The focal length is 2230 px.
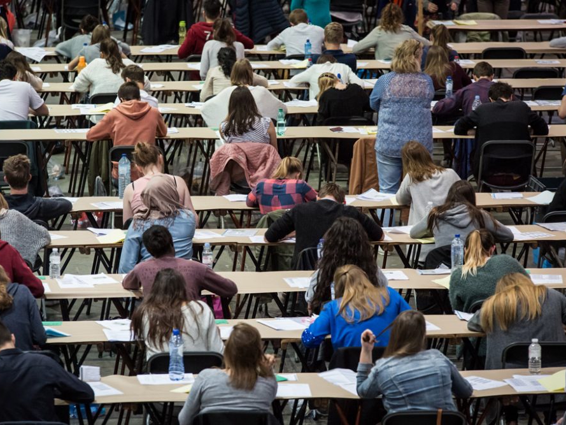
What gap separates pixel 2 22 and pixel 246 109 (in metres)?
6.09

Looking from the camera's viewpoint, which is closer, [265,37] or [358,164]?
[358,164]

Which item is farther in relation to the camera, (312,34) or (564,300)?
(312,34)

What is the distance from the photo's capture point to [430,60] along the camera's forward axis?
70.1 feet

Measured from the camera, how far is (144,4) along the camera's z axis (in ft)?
97.9

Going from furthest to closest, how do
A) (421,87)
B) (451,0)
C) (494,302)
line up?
1. (451,0)
2. (421,87)
3. (494,302)

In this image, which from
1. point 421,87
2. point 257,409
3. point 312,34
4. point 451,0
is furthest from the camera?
point 451,0

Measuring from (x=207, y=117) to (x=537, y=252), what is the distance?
4095mm

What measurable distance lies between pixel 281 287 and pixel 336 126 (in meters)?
6.94

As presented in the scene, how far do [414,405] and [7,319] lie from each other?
7.70 feet

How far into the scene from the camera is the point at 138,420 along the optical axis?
1287 centimetres

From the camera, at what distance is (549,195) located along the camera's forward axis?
16.8 m

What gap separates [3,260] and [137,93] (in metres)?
6.15

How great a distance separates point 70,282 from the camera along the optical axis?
43.2ft

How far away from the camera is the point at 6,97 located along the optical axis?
1956 cm

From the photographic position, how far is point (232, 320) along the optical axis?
488 inches

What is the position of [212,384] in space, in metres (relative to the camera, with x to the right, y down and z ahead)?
(-0.31, 0.76, 9.91)

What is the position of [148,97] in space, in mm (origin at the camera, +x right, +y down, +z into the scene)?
(-1185, -1016, 19654)

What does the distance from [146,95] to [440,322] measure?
25.4 feet

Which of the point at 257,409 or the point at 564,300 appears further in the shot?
the point at 564,300

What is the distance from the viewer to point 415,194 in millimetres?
15853

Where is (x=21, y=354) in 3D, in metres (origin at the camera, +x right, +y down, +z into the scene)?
(-1.19, 0.64, 10.09)

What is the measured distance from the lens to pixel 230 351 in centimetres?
992
